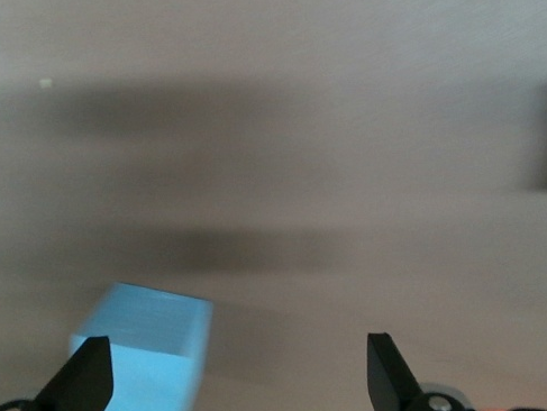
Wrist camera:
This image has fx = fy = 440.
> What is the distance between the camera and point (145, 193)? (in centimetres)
27 centimetres.
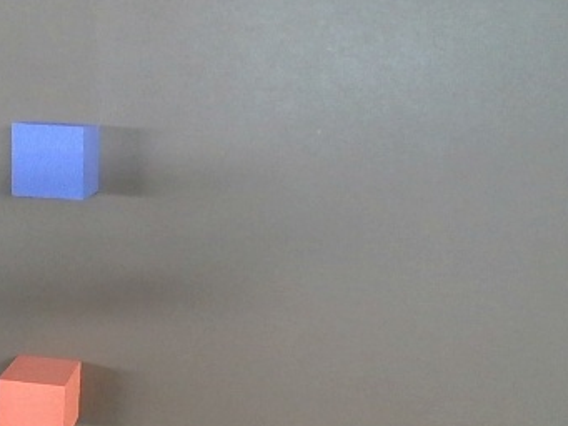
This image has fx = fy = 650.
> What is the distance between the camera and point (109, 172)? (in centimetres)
57 centimetres.
